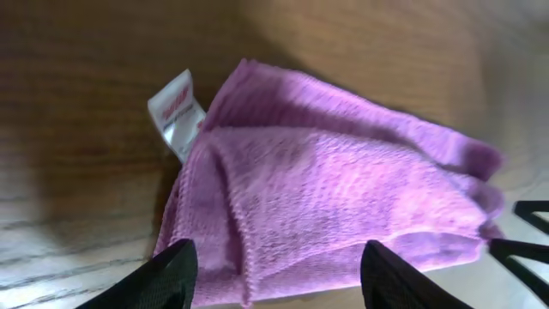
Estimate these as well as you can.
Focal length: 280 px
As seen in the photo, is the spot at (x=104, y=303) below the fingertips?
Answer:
Yes.
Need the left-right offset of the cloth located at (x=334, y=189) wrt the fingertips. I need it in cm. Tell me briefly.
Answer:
For the cloth: 3.5 cm to the right.
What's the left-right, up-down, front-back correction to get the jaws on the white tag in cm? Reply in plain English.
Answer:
4.4 cm to the left, 3.4 cm up and 4.7 cm forward, relative to the hand.
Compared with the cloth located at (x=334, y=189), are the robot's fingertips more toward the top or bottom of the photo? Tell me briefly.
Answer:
The robot's fingertips are closer to the bottom edge than the cloth located at (x=334, y=189).
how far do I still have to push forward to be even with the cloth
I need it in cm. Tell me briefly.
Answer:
Roughly 6.7 cm ahead of the tips.
